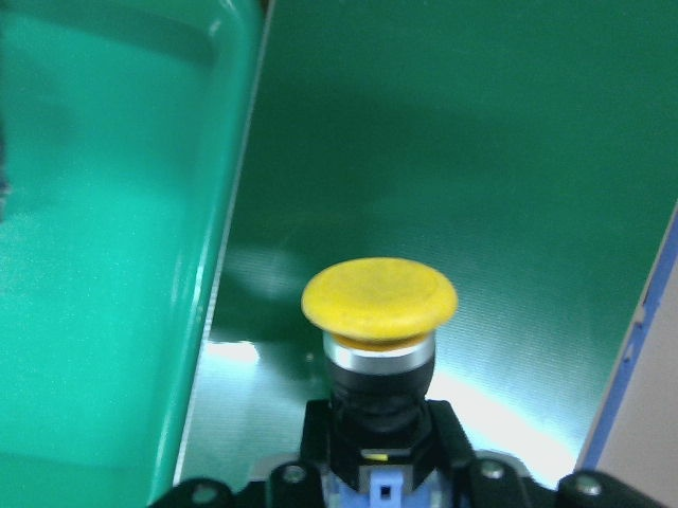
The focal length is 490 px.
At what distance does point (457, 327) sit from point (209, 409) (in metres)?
0.09

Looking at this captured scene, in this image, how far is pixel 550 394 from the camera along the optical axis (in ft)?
0.61

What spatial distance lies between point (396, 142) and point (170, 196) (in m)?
0.11

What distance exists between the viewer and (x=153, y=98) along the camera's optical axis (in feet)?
0.67

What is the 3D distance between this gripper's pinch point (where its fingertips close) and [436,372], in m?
0.03

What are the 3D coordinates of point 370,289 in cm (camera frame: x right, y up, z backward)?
(0.8, -0.9, -13.1)

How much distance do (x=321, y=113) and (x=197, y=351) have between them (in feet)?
0.30

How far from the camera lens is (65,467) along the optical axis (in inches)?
9.41

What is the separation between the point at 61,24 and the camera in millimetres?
190

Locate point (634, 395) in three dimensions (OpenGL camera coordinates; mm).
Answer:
(169, -80, -281)

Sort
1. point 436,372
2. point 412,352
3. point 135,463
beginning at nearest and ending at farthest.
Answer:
point 412,352 < point 436,372 < point 135,463

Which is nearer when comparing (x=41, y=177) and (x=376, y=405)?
(x=376, y=405)

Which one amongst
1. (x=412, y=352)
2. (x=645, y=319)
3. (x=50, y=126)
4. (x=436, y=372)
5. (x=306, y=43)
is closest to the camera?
(x=412, y=352)

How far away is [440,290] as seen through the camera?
12.9cm

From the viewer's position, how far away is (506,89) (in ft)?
0.52

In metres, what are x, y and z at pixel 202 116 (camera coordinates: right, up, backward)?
(-0.058, 0.059, -0.207)

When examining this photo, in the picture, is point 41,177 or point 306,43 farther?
point 41,177

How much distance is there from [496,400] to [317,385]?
0.07m

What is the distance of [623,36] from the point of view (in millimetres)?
157

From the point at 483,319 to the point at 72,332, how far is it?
181 millimetres

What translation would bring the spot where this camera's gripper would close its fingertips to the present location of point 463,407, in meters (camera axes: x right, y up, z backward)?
(0.033, 0.001, -0.021)

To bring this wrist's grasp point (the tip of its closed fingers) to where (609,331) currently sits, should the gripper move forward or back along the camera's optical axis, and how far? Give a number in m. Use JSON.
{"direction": "forward", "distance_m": 0.021}

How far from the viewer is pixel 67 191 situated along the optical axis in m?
0.21

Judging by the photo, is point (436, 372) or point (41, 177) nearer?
point (436, 372)

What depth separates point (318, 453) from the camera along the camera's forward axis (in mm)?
126

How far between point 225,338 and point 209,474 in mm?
53

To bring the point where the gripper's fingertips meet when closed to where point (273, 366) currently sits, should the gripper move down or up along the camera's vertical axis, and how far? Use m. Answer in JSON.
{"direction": "up", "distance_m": 0.019}
